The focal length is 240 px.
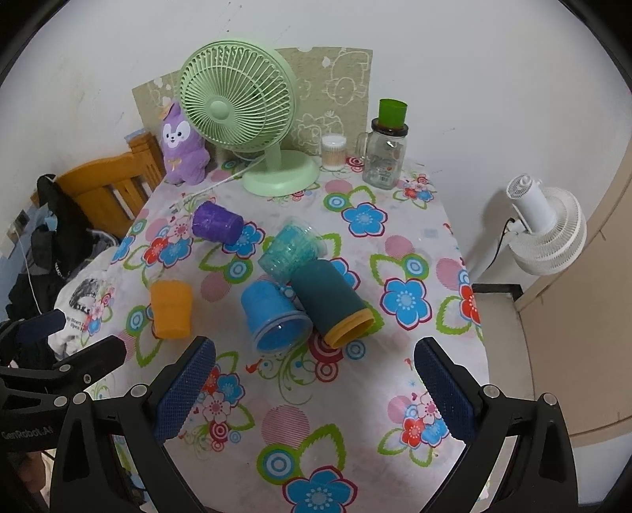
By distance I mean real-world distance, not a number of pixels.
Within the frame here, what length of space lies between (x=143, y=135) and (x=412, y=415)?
2.681 feet

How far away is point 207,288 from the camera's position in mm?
358

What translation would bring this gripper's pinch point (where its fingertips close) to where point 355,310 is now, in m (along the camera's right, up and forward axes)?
(0.046, -0.009, 0.143)

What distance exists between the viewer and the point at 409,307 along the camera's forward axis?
1.082 ft

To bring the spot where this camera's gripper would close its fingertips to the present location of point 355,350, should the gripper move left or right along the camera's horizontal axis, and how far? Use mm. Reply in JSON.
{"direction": "right", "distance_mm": 52}

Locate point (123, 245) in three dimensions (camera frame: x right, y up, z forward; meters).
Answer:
(-0.433, 0.055, 0.425)

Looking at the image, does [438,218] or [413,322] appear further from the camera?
[438,218]

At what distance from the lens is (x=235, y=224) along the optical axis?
0.383m

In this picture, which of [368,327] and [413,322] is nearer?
[368,327]

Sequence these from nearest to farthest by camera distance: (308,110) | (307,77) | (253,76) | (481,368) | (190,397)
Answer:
1. (190,397)
2. (253,76)
3. (481,368)
4. (307,77)
5. (308,110)

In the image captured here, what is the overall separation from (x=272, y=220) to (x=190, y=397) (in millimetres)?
386

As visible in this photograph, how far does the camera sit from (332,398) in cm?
26.5

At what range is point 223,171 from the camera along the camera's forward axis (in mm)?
548

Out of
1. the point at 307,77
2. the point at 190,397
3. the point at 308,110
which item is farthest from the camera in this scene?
the point at 308,110

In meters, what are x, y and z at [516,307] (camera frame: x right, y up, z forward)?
(1.161, -0.218, 1.025)

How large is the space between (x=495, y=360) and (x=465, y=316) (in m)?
1.004

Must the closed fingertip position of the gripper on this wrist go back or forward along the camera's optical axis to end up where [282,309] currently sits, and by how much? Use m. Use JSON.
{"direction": "forward", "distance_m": 0.135}

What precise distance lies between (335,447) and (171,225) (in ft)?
1.638

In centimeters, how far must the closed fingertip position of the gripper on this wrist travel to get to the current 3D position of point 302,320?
15.5

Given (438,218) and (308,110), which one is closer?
(438,218)

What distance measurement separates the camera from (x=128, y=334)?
311 mm

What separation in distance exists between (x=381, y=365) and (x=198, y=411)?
247mm

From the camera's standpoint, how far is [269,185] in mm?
473

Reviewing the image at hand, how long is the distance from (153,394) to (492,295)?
1.507 meters

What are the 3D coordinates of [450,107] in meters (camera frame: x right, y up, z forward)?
(0.326, 0.389, 0.415)

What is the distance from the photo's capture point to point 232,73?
23.3 cm

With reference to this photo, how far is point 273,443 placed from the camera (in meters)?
0.233
